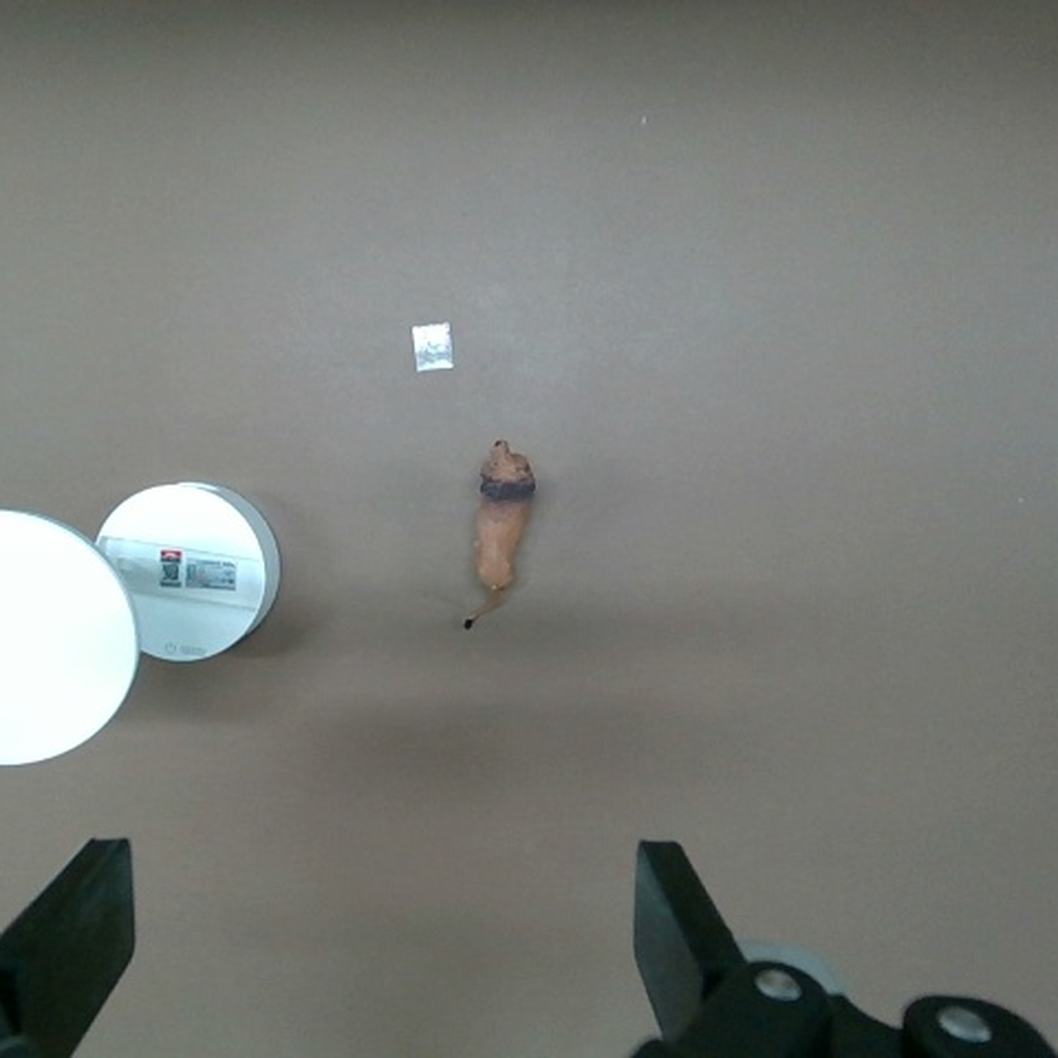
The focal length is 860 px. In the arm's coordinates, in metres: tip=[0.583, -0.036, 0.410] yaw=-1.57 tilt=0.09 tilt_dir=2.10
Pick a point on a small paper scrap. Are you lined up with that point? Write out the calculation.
Small paper scrap: pixel (430, 344)
Going straight down, the gripper lands at: (474, 548)
Offset right in the picture ≈ -0.027 m
Offset up in the picture ≈ 0.135 m
Picture right, in the arm's axes = (cos(yaw), sin(yaw)) = (cos(-1.57), sin(-1.57)) = (0.001, -1.000)
Picture up, in the arm's axes = (-sin(yaw), cos(yaw)) = (1.000, 0.001)
Move = offset right · picture right + offset up · picture up = -0.027 · (0.001, -1.000) + 0.135 · (1.000, 0.001) = (0.135, 0.027) m
New position = tip + move = (0.583, -0.036) + (0.135, 0.027) = (0.718, -0.009) m
Distance to move = √(0.135² + 0.027²) = 0.138 m
Lined up (within 0.02 m)? 0.138 ≥ 0.02, so no
